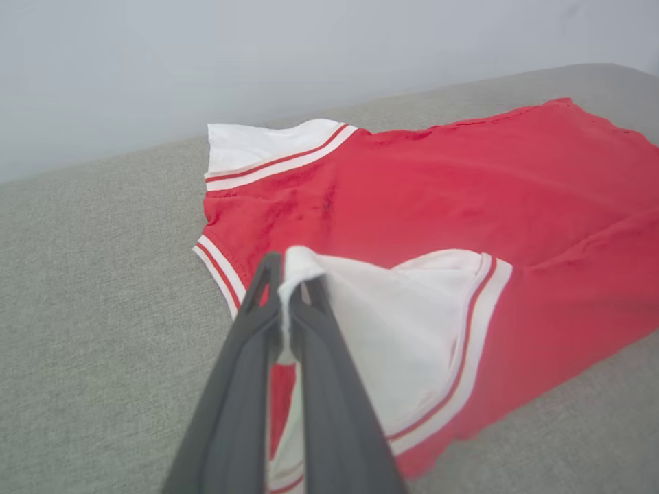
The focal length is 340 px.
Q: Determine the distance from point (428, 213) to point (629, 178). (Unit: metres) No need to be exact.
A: about 0.21 m
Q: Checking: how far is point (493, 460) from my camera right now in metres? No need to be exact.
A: about 0.18 m
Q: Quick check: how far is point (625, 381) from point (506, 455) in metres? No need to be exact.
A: about 0.10 m
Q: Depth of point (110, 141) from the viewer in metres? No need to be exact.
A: about 0.50 m
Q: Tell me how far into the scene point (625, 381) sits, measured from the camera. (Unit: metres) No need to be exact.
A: about 0.21 m
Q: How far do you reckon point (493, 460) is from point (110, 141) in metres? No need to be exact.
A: about 0.61 m
